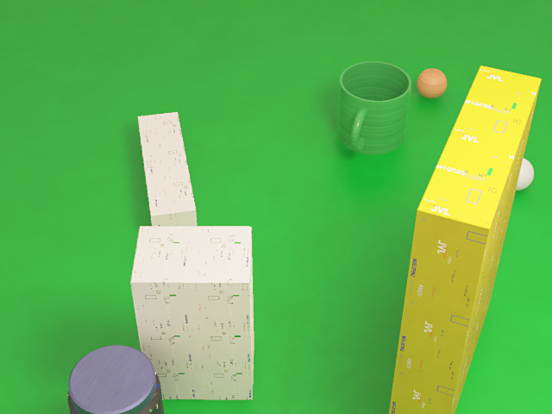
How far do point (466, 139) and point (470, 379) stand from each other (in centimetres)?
29.1

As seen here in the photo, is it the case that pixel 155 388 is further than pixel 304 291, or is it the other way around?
pixel 304 291

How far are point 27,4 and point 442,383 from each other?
3.138ft

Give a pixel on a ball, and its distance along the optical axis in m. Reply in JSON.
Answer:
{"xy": [431, 83], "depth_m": 1.224}

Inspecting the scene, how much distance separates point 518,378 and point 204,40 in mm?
698

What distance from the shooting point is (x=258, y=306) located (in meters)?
0.98

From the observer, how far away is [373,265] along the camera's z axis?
102.3 centimetres

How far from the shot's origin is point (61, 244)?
3.433ft

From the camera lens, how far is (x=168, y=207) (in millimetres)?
1037

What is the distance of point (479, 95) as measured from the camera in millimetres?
767

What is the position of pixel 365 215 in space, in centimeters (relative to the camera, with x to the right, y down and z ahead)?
(10.4, 1.0, 108.2)

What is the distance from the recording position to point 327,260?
1.03 meters

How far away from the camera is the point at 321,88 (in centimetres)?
127.0

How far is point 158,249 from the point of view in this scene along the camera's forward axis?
808 millimetres

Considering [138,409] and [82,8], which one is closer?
[138,409]

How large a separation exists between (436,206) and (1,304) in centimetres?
52.1

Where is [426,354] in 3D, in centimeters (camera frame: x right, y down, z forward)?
(12.3, 12.0, 75.9)

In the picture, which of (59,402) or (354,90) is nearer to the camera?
(59,402)
